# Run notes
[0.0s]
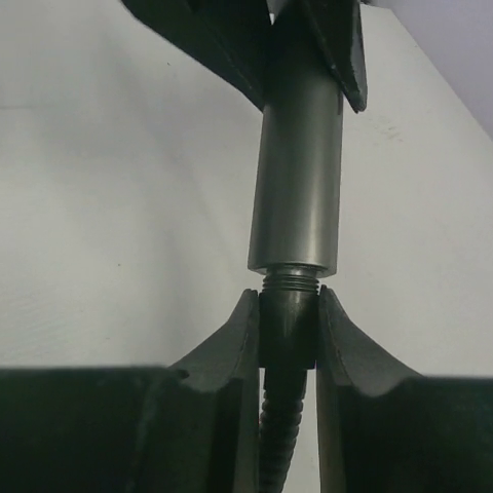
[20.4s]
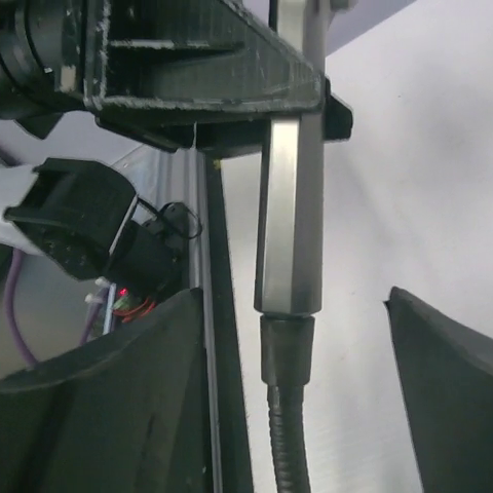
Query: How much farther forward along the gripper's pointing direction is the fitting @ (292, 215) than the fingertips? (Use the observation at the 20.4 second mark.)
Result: 1.9 centimeters
